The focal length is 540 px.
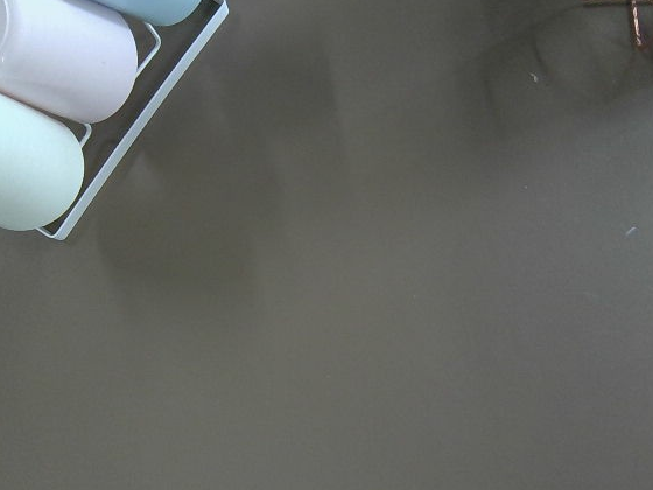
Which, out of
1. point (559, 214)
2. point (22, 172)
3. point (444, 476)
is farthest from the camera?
point (559, 214)

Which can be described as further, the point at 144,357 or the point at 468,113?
the point at 468,113

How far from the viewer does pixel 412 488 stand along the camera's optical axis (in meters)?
0.382

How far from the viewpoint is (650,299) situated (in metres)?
0.401

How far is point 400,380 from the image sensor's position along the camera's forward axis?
0.394m

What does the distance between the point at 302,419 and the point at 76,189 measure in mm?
218

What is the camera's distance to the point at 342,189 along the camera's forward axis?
41.6 cm

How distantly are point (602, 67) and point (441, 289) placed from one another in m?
0.215

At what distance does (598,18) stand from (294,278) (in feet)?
1.028

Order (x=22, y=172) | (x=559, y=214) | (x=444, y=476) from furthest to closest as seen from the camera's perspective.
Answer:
(x=559, y=214) → (x=444, y=476) → (x=22, y=172)

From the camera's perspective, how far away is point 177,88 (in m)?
0.429

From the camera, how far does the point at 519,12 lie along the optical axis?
1.429 ft

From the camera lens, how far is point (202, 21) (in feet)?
1.420

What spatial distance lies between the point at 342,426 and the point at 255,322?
9.8 centimetres

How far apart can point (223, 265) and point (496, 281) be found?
0.204 m

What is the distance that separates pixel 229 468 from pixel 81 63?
28.3 centimetres

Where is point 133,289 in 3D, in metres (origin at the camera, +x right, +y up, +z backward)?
(-0.146, -0.034, -0.405)

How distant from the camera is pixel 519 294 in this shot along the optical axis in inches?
15.84

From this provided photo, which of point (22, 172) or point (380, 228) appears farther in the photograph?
point (380, 228)

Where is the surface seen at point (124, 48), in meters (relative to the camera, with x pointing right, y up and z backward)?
(-0.121, 0.117, -0.324)

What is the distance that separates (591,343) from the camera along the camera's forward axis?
39.7 centimetres

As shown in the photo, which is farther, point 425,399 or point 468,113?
point 468,113

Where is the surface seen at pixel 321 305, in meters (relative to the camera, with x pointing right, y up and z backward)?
(-0.004, -0.045, -0.402)
